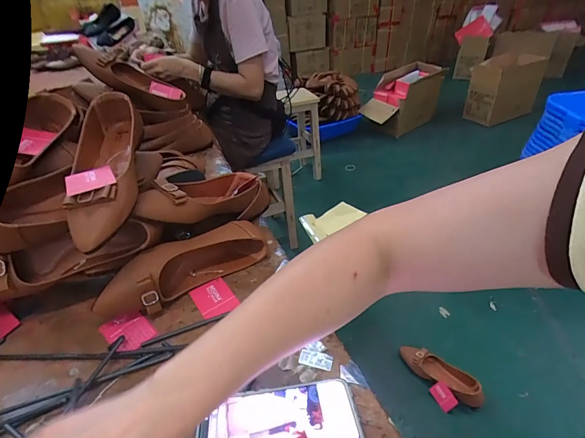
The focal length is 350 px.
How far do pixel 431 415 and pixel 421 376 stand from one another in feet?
0.38

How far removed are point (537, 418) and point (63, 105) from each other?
1443 millimetres

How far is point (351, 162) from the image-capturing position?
7.945ft

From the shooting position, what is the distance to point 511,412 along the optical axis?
3.488 feet

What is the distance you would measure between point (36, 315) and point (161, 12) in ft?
7.94

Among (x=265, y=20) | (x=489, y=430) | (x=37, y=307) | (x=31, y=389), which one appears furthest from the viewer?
(x=489, y=430)

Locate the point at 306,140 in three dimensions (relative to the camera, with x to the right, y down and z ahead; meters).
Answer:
(0.087, -0.489, 2.146)

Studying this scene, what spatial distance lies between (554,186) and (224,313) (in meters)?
0.42

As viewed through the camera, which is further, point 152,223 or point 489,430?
point 489,430

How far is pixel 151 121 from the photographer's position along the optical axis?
2.887ft

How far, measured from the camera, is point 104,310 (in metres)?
0.47

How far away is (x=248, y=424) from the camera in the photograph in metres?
0.36

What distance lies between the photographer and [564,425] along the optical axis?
3.390 ft

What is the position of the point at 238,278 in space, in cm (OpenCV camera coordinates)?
(-8.7, 9.5, 56.0)

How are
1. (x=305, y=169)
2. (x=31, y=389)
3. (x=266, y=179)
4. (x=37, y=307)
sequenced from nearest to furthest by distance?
(x=31, y=389) → (x=37, y=307) → (x=266, y=179) → (x=305, y=169)

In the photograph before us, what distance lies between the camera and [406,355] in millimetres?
1205

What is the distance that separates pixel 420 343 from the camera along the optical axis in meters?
1.21

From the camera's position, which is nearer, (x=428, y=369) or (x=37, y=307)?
(x=37, y=307)

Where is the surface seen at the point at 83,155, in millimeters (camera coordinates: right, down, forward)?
(-292, -89, 484)

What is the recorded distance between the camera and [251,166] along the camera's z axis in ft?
4.35

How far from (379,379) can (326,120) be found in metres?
1.79

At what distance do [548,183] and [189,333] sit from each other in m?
0.44

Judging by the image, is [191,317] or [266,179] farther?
[266,179]
